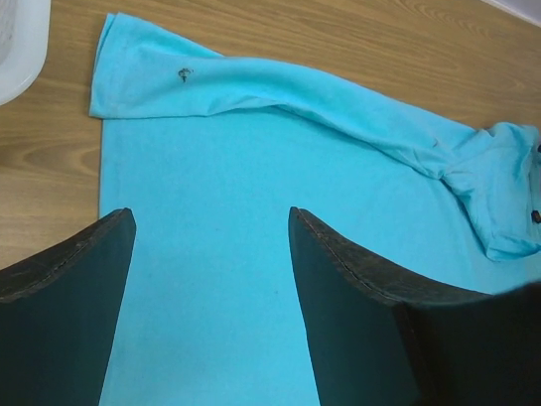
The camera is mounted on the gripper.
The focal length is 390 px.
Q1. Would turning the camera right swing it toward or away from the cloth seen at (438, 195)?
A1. Toward.

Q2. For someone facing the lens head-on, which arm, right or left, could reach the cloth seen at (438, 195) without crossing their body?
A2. Left.

